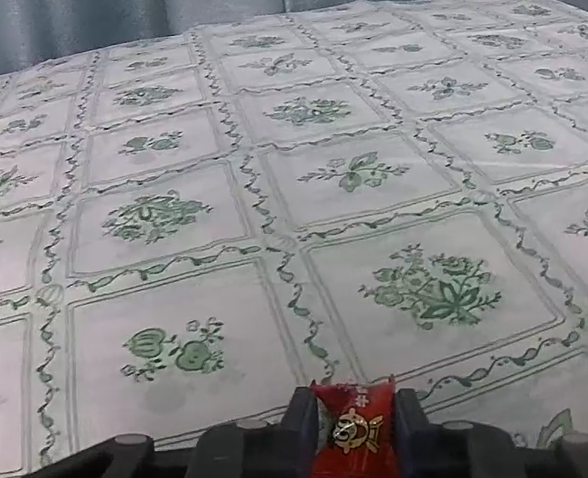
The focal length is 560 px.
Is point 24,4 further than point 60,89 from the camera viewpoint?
Yes

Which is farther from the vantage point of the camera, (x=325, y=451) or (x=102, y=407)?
(x=102, y=407)

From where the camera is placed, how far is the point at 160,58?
18.82 inches

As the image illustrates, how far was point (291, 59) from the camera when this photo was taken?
434 mm

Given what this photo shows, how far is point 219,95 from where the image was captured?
0.39m

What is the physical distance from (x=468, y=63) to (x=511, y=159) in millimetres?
153

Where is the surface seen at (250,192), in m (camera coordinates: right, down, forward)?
(-0.022, -0.024, 0.279)

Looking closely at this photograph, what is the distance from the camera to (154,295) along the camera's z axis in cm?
22.4

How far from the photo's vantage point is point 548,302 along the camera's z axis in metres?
0.20

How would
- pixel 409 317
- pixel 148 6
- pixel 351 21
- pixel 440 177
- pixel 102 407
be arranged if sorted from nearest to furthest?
pixel 102 407, pixel 409 317, pixel 440 177, pixel 351 21, pixel 148 6

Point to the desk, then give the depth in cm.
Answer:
(149, 257), 24.4 cm

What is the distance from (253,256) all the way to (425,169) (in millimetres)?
104

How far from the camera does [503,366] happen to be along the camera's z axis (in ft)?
0.59

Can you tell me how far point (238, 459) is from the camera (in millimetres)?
87

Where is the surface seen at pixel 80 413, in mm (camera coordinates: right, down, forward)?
(-77, 60, 180)

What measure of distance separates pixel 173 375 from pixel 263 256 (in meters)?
0.07

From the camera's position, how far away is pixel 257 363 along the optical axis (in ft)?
0.63

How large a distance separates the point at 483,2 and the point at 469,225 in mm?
445
